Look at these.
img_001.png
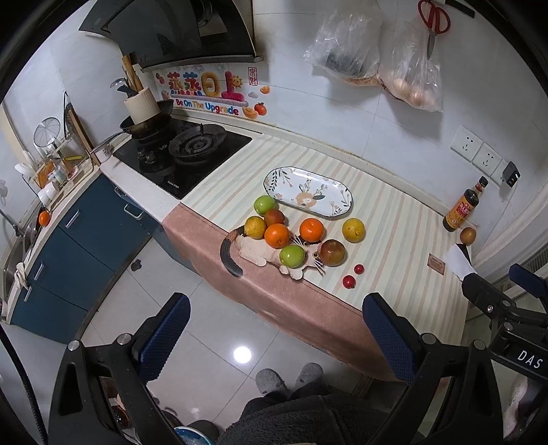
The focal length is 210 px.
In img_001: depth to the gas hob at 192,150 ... 749 millimeters
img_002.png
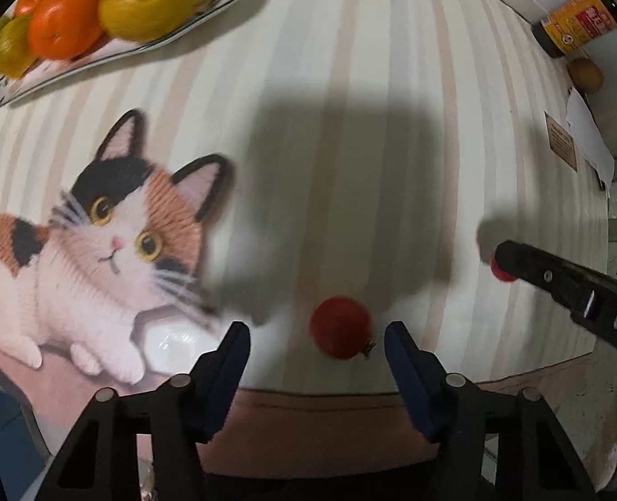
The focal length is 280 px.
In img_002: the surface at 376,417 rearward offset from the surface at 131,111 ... 30 millimeters
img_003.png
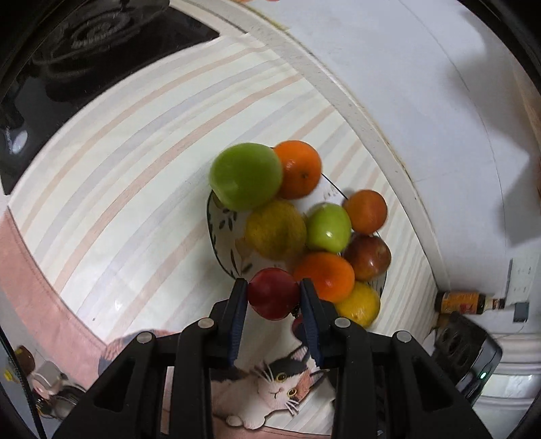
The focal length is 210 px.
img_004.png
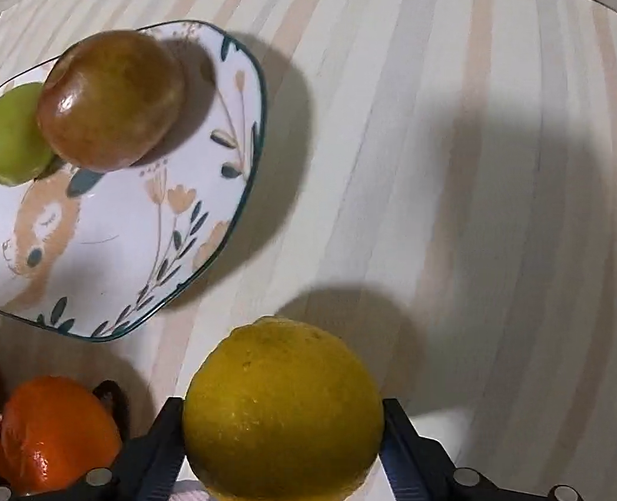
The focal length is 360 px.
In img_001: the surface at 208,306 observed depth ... 1194 millimeters
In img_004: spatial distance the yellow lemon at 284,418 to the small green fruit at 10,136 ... 181 millimeters
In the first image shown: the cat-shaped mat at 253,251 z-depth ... 541 millimeters
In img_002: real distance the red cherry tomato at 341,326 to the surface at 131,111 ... 172 millimeters
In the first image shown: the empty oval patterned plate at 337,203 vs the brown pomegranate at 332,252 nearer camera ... The brown pomegranate
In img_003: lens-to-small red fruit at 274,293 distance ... 108 millimeters
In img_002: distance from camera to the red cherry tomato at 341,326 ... 126 millimeters
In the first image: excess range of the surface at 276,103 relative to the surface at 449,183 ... 182 millimeters
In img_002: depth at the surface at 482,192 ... 167 millimeters
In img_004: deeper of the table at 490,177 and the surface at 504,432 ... The table at 490,177
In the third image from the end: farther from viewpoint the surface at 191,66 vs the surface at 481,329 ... The surface at 481,329
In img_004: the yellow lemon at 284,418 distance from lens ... 79 millimeters
